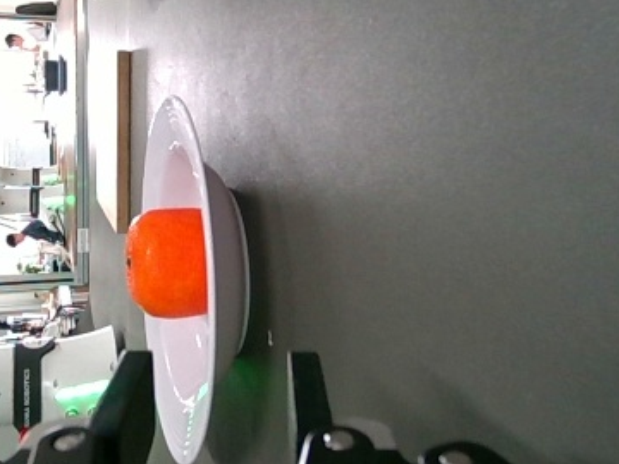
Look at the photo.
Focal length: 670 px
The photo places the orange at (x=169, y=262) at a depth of 37.1 cm.
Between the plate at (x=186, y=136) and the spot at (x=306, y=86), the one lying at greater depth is the plate at (x=186, y=136).
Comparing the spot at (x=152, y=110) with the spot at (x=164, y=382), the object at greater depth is the spot at (x=152, y=110).
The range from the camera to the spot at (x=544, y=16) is 15.8 cm.
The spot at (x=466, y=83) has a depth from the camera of 18.6 cm.
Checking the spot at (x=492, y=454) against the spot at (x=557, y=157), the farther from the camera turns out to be the spot at (x=557, y=157).
